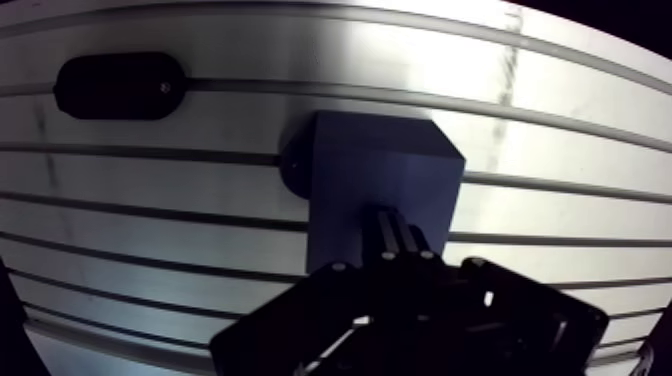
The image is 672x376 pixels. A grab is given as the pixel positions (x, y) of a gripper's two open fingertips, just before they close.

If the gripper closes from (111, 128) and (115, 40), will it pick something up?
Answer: Yes

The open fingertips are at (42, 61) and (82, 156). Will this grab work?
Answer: No

